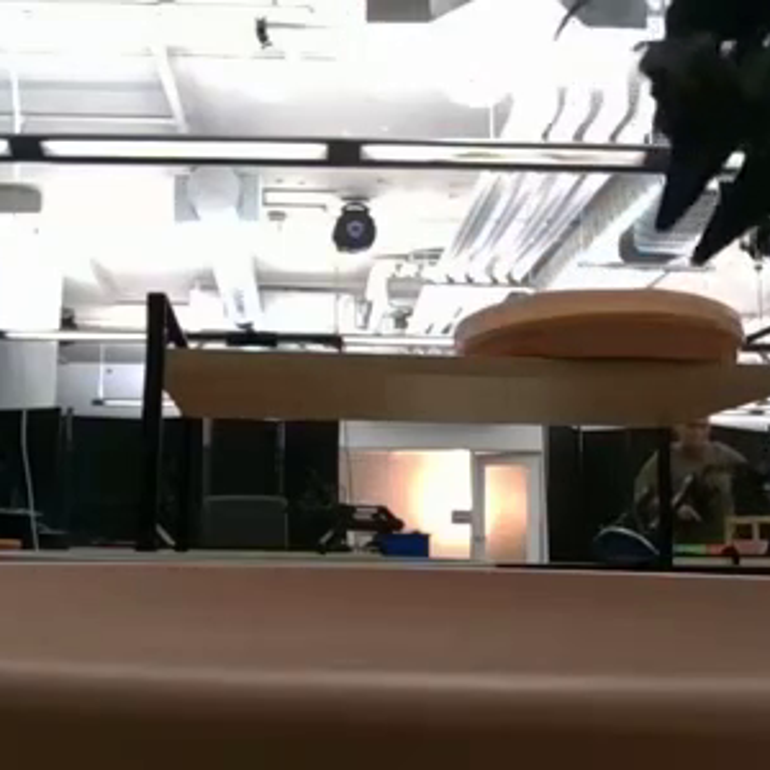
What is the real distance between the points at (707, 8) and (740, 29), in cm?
2.8
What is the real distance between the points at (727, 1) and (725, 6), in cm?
0.3
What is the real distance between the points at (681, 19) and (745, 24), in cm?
4.6
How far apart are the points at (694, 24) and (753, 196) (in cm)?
14.6
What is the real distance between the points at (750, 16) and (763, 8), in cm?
1.0
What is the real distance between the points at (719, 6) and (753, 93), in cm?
9.5
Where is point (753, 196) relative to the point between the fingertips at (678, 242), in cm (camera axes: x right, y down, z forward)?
5.0, -3.1, -0.3
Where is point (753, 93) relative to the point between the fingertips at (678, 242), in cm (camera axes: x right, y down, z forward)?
3.4, -8.8, -3.3
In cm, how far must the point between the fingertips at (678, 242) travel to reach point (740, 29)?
16.4
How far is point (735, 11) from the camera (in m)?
0.585
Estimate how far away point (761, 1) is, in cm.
57.8
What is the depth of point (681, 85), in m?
0.593
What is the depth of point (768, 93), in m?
0.537
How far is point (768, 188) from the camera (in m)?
0.568
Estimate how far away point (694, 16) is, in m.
0.611
